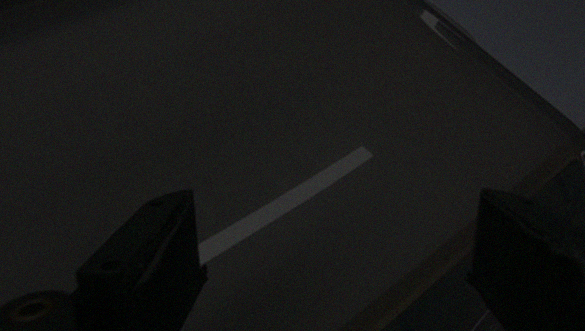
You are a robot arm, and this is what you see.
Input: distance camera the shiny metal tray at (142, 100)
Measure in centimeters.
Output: Around 16.7 centimeters
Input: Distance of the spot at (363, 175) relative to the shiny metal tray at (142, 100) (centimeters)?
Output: Around 9.5 centimeters
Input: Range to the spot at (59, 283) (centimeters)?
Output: Around 12.6 centimeters
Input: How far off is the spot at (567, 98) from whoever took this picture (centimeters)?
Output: Around 21.5 centimeters
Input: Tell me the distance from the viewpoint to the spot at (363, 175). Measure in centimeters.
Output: Around 16.6 centimeters
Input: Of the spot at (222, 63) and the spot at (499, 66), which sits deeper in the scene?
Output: The spot at (499, 66)
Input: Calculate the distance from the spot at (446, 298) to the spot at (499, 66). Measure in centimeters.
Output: Around 13.7 centimeters
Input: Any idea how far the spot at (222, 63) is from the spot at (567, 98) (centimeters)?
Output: Around 18.1 centimeters
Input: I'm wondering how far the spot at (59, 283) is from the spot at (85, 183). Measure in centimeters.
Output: Around 3.5 centimeters
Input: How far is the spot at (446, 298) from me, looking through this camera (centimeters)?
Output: Around 14.2 centimeters
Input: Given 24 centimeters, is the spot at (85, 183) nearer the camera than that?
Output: Yes
